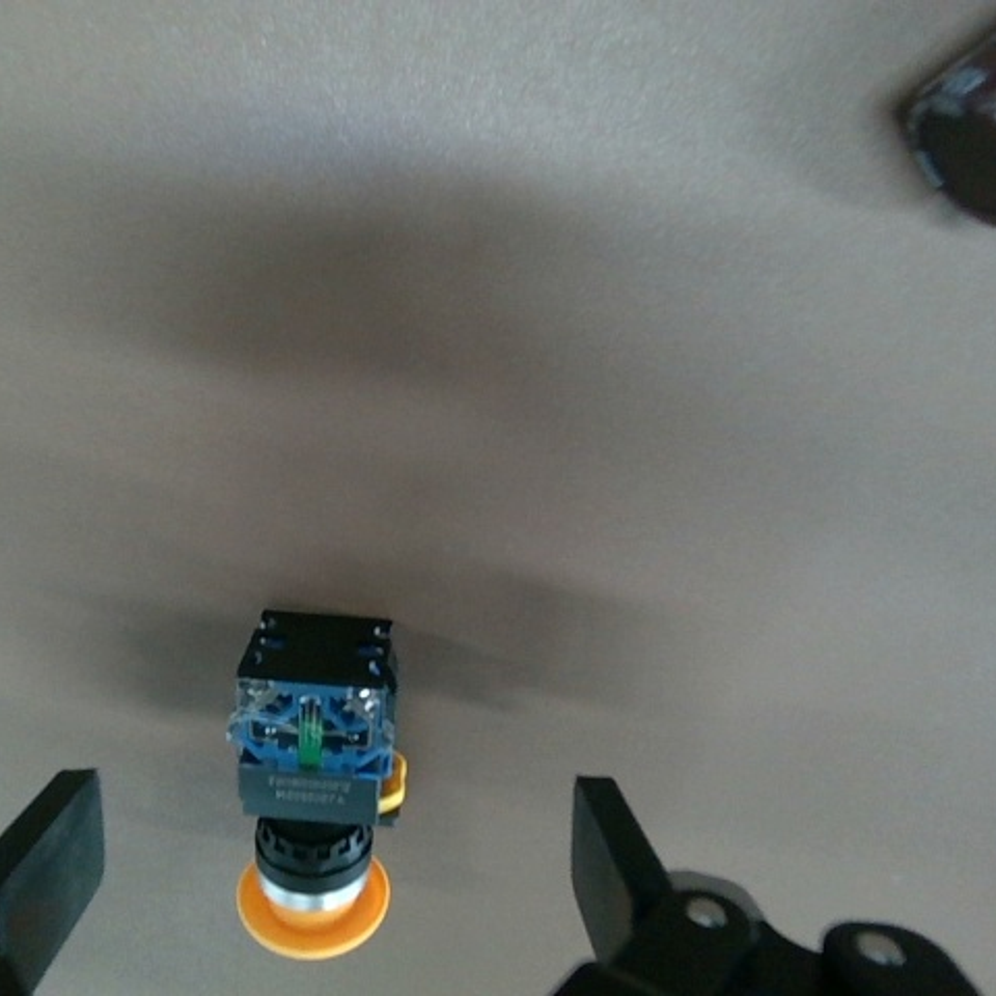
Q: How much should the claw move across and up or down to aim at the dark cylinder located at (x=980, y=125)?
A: That's 4.1 in right and 4.9 in up.
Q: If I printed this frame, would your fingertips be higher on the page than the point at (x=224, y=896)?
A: Yes.
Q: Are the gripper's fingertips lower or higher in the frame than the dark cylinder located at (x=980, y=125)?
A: The gripper's fingertips are lower in the frame.
